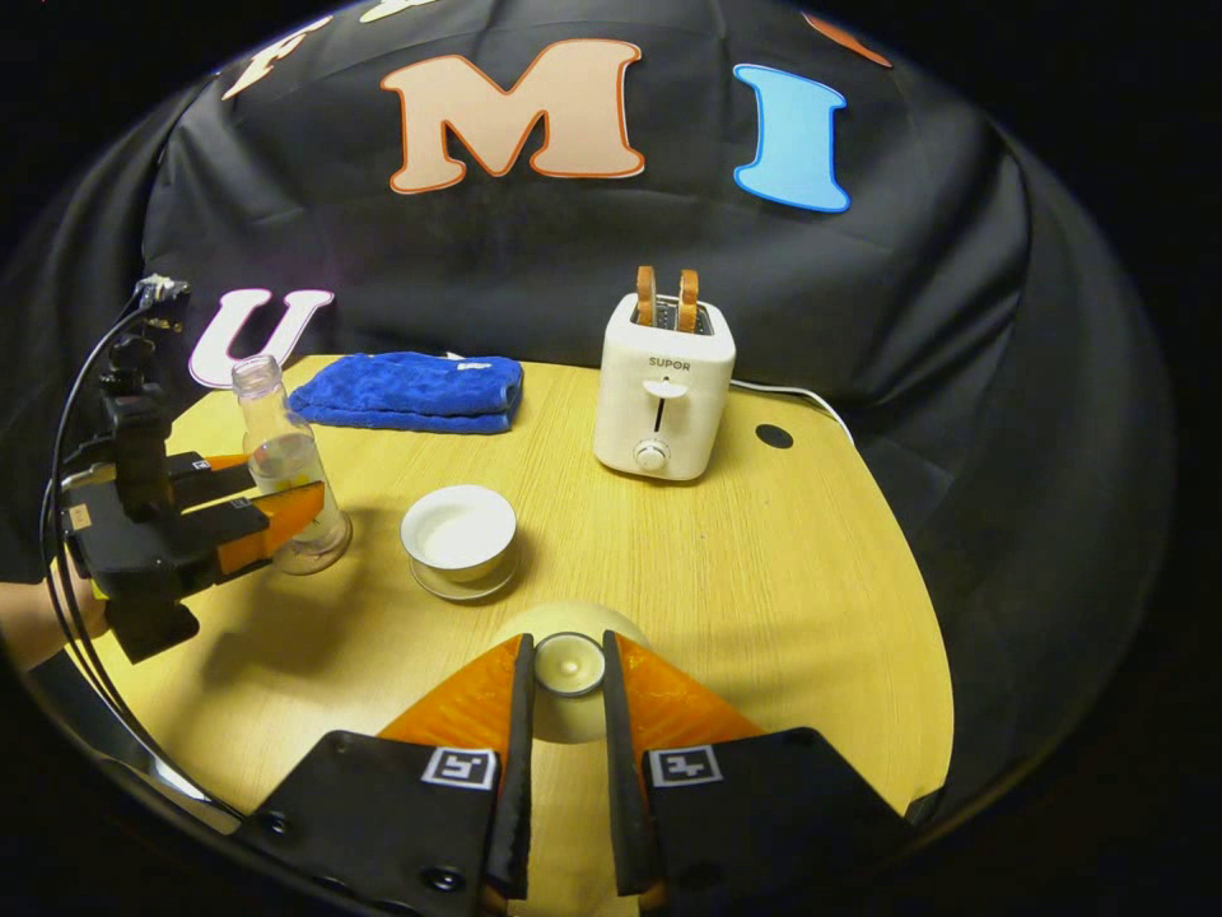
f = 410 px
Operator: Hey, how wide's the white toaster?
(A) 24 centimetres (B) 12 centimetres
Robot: (B)
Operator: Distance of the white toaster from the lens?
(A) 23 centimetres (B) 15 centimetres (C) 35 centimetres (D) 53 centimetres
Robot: (C)
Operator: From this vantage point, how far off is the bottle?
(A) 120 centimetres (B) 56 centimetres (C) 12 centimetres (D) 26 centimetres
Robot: (D)
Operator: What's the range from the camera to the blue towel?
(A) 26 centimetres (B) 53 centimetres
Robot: (B)
